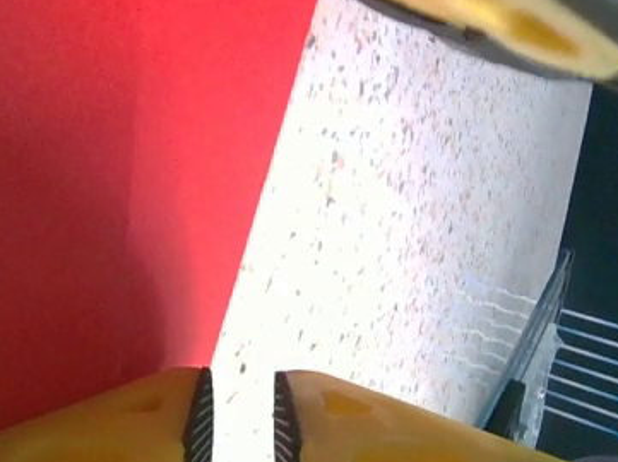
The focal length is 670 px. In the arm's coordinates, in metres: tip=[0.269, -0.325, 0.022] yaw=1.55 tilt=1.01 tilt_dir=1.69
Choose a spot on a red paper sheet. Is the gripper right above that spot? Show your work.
Red paper sheet: at (45, 57)
Spot straight below the gripper: (170, 370)
Error right in the image: about -0.018 m
Error up in the image: about 0.051 m
Image right, in the arm's axes = (cos(yaw), sin(yaw)) = (cos(1.55), sin(1.55)) = (0.021, 1.000)
Image up, in the arm's axes = (-sin(yaw), cos(yaw)) = (-1.000, 0.021)
Move = error right * image right + error up * image up = -0.018 * (0.021, 1.000) + 0.051 * (-1.000, 0.021) = (-0.051, -0.017) m
Target = tip + move = (0.269, -0.325) + (-0.051, -0.017) = (0.218, -0.342) m
Length of the move = sqrt((-0.051)^2 + (-0.017)^2) = 0.054 m
Lined up (within 0.02 m)? 0.054 >= 0.02, so no
